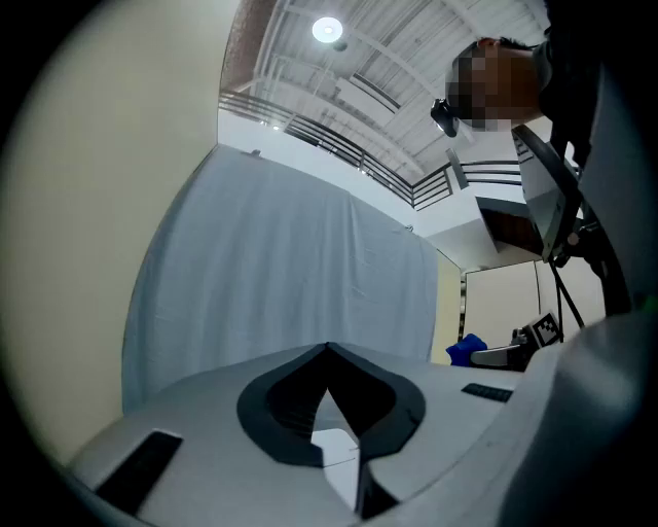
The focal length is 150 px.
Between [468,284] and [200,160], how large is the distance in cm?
281.2

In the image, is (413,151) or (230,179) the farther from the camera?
(413,151)

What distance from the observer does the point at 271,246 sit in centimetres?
68.4

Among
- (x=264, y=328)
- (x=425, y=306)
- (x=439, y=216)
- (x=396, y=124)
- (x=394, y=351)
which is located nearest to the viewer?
(x=264, y=328)

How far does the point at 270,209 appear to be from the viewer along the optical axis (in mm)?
717

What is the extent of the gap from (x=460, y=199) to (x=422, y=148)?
191.8 cm

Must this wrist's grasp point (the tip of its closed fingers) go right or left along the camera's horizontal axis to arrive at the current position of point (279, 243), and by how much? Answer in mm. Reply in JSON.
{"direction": "left", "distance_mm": 234}

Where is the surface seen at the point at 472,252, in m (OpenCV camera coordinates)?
(2.424, -0.138, 2.048)

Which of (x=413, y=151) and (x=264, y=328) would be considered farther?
(x=413, y=151)

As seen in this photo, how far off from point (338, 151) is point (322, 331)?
244.3 centimetres

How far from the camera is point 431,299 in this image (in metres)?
1.129

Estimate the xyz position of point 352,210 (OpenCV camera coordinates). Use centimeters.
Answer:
(14.9, -30.9, 91.8)

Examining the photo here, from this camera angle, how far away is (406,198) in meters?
2.644

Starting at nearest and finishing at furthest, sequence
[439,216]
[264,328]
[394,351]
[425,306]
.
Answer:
[264,328] → [394,351] → [425,306] → [439,216]

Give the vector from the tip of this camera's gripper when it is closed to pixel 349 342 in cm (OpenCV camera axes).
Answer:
(10.0, 36.0, 62.3)

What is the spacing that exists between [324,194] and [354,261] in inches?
16.87

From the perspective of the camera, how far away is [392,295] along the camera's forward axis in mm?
918

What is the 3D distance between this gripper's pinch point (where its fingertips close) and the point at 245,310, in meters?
0.609

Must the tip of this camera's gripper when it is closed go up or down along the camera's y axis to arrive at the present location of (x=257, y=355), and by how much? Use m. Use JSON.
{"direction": "down", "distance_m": 0.345}

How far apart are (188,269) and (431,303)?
1.581 m

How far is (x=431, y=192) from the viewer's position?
8.107ft

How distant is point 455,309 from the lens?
4.537 feet

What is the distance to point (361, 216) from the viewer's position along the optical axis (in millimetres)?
937

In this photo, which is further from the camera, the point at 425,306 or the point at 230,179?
the point at 425,306

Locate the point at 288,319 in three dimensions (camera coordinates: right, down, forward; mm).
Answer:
(-173, 258, 646)

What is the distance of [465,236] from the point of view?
188.6 cm

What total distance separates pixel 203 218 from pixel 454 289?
86.94 inches
